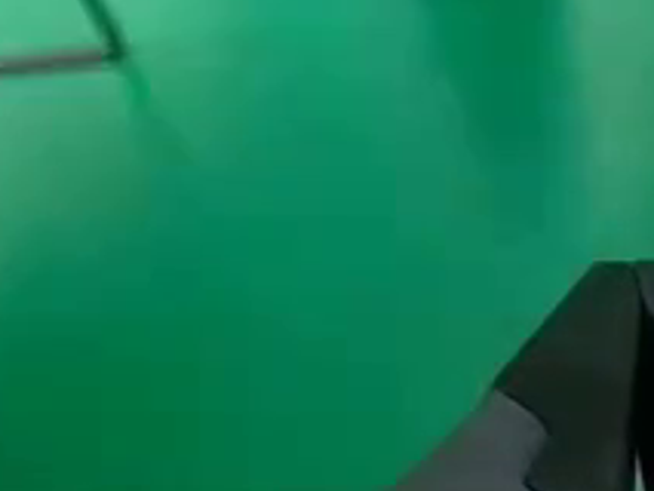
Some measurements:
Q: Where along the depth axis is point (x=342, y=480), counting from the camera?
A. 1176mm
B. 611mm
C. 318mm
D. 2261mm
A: C
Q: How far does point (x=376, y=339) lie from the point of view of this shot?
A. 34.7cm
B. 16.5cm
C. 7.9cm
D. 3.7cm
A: A
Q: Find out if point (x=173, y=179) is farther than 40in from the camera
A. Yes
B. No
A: B
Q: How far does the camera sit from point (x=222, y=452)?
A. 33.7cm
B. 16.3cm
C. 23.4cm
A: A
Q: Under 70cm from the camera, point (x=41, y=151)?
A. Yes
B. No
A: A
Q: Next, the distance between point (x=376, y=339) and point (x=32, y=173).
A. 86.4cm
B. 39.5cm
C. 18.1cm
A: C
